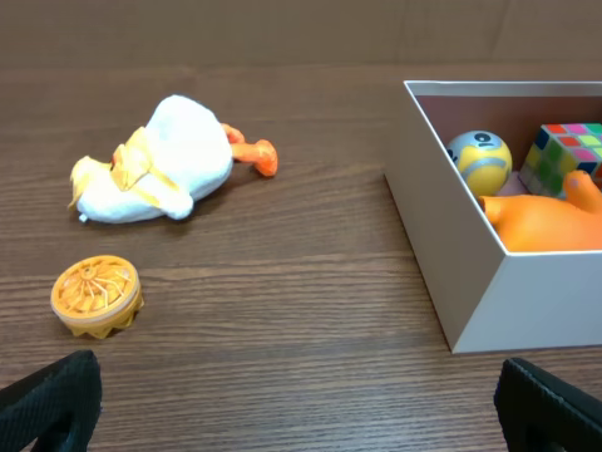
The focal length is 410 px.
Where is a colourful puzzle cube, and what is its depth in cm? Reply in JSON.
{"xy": [573, 146], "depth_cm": 33.1}
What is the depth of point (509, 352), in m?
0.257
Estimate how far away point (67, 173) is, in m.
0.377
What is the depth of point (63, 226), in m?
0.325
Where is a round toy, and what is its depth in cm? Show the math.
Location: (479, 152)
Opposite edges: (467, 132), (500, 188)
Apparent span = sqrt((500 - 467)^2 + (188 - 132)^2) = 65 px
Physical span ≈ 5.4 cm
Depth = focal length * physical span / apparent span = 410 * 5.4 / 65 = 34.1 cm
